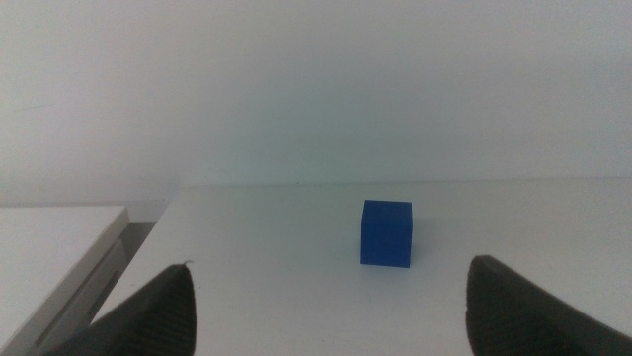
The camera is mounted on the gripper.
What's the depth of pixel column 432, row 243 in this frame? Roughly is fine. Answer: Approximately 0.50 metres.
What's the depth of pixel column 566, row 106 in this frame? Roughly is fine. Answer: Approximately 0.59 metres.
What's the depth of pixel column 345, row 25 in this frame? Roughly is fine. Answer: Approximately 0.56 metres.
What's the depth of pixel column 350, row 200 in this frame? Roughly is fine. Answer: Approximately 0.60 metres.
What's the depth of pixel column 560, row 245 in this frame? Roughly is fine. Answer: Approximately 0.48 metres.
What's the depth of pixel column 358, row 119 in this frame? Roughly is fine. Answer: Approximately 0.60 metres.
